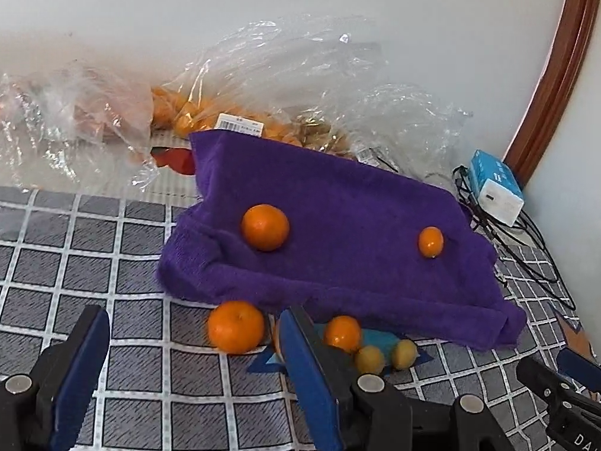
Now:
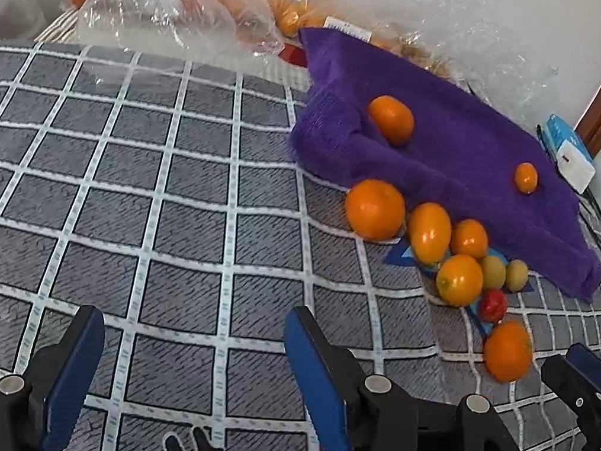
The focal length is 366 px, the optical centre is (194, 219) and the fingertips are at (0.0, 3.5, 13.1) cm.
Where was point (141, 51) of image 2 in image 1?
[37, 189]
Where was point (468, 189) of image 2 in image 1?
[338, 289]
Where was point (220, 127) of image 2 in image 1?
[101, 262]
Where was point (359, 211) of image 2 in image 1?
[216, 333]
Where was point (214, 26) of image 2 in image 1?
[105, 148]
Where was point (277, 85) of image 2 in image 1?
[160, 205]
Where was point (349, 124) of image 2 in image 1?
[204, 256]
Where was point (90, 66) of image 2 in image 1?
out of view
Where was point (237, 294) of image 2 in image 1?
[107, 414]
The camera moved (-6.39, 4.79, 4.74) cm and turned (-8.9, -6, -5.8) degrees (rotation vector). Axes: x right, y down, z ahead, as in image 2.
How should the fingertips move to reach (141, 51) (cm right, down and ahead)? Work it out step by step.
Match in image 1: (37, 189)
Lens distortion: too large to triangulate
Estimated depth: about 27.6 cm
Right of the camera: about -4.4 cm
Down from the camera: about -13.8 cm
Offset = (right, down, depth) - fingertips = (-4.4, -13.8, 27.6) - (0.0, 3.5, 13.1) = (-4.4, -17.3, 14.5) cm
Between the fingers? no
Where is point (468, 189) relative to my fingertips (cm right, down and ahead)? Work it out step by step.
Match in image 1: (338, 289)
Lens distortion: too large to triangulate
Estimated depth: about 20.7 cm
Right of the camera: about 19.6 cm
Down from the camera: about -2.1 cm
Offset = (right, down, depth) - fingertips = (19.6, -2.1, 20.7) - (0.0, 3.5, 13.1) = (19.6, -5.6, 7.6) cm
Between the fingers? no
